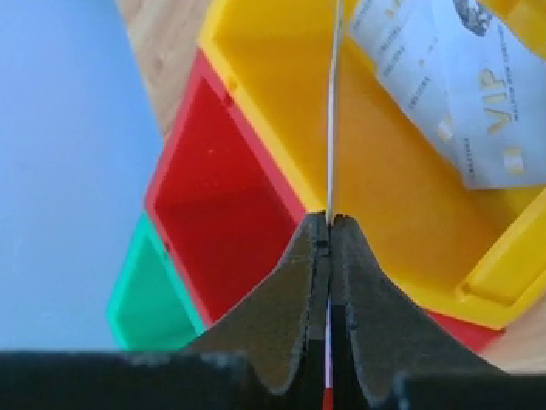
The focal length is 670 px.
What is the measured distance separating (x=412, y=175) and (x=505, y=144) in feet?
0.138

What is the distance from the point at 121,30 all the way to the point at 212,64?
1.142 feet

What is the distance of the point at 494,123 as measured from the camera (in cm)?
26.7

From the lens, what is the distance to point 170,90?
515 millimetres

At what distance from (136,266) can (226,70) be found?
17.5 cm

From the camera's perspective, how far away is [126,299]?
0.451m

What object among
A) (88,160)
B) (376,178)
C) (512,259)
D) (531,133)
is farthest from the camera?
(88,160)

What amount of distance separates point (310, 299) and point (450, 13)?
0.213 metres

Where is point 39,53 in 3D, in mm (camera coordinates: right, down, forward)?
(-196, -129, 577)

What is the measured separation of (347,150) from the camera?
0.935 feet

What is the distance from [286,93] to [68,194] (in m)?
0.305

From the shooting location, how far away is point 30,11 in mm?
585

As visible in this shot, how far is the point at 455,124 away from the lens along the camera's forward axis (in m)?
0.284

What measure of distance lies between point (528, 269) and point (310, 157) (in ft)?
0.313

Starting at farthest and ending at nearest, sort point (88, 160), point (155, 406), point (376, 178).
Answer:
point (88, 160) > point (376, 178) > point (155, 406)

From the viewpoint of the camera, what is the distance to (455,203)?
0.282 meters

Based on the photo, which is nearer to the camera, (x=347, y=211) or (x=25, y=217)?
(x=347, y=211)

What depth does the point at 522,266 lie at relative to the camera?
235 mm

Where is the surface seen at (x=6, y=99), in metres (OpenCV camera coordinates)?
(-0.212, -0.085, 0.551)

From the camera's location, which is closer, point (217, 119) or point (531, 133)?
point (531, 133)

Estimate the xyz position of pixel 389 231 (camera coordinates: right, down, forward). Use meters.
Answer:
(0.046, 0.010, 0.262)

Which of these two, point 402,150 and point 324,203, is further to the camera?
point 402,150

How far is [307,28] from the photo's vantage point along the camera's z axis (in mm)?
316
